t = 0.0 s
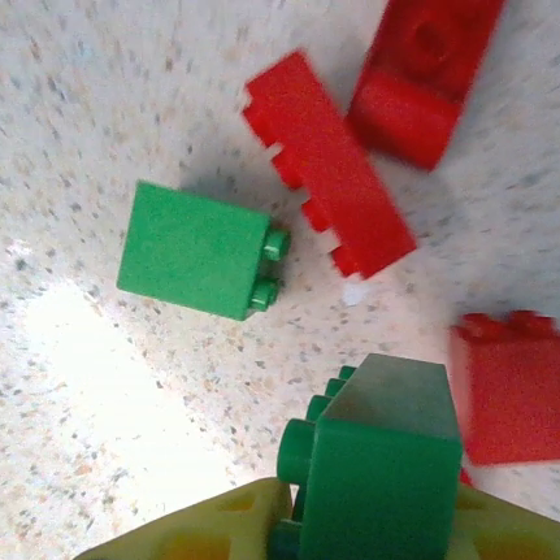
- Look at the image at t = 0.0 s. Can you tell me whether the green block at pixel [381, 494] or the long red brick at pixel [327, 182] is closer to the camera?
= green block
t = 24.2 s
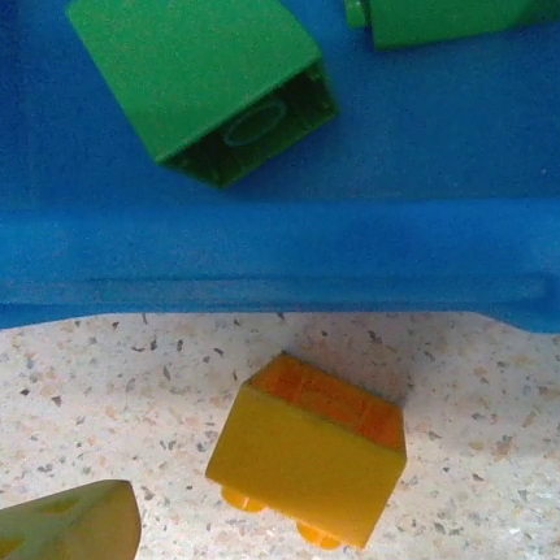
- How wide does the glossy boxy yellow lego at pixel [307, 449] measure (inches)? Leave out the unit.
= 1.2
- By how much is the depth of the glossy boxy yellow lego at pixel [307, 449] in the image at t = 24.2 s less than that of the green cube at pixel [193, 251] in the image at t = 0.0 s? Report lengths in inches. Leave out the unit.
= 2.2
